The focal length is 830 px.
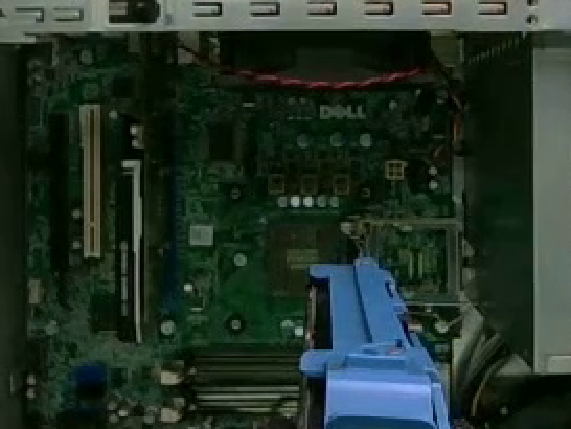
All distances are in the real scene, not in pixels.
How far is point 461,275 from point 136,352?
0.188 metres

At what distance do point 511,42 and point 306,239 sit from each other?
0.564 feet

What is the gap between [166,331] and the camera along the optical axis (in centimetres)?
48.4

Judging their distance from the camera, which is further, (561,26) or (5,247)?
(5,247)

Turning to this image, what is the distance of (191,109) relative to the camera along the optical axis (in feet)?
1.545

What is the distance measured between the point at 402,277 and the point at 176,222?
13.2cm

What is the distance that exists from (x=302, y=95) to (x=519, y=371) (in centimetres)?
20.3

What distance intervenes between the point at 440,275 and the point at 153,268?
0.162 metres

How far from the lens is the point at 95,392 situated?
48.5 cm

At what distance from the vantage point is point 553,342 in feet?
1.108

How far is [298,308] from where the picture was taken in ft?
1.580

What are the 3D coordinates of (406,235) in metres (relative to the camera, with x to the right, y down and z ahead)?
(0.069, 0.011, 0.474)

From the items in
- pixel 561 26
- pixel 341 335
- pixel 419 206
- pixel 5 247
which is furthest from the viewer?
pixel 419 206

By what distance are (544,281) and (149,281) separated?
19.0 cm

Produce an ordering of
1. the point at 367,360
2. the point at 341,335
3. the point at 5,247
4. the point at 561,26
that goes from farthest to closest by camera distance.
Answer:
the point at 5,247
the point at 561,26
the point at 341,335
the point at 367,360

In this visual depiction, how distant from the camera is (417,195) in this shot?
0.472 metres

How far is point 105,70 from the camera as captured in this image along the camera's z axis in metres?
0.470

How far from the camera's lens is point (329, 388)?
13.8 cm

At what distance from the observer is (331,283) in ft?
0.779

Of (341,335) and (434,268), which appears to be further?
(434,268)

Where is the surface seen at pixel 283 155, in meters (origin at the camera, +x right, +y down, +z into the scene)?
(-0.001, -0.034, 0.473)

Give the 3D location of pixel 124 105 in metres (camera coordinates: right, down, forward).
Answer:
(-0.091, -0.062, 0.469)

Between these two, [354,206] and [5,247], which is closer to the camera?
[5,247]
